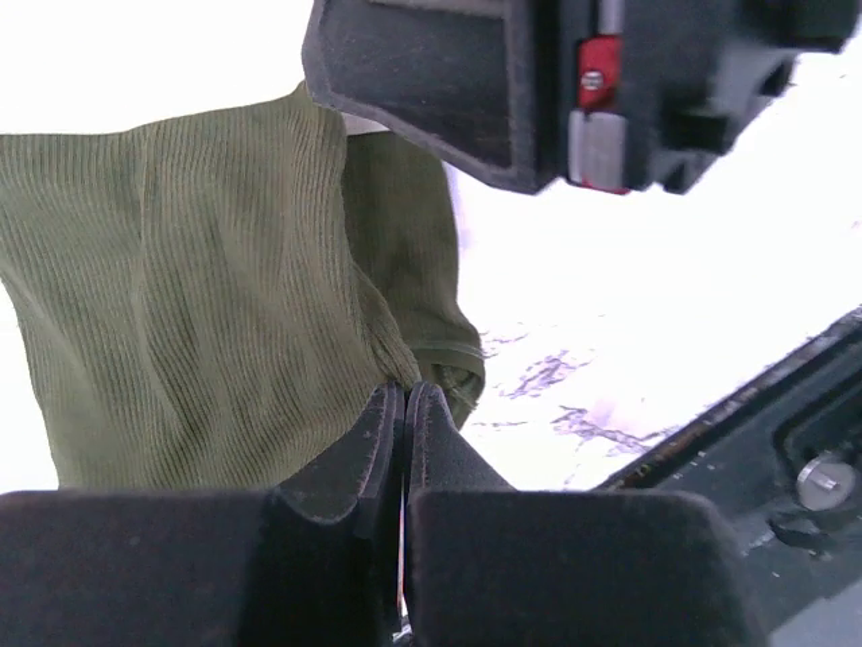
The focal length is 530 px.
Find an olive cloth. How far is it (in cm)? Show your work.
Location: (220, 275)
Opposite edges: (21, 329), (457, 256)
Size in pixels = √((457 − 21)² + (329 − 256)²) = 442 px
Real size ≈ 15.5 cm
Distance from the camera = focal length × real size / size in pixels = 530 × 15.5 / 442 = 18.6 cm
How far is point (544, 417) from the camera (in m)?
0.228
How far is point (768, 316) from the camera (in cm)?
23.6
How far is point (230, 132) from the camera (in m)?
0.175
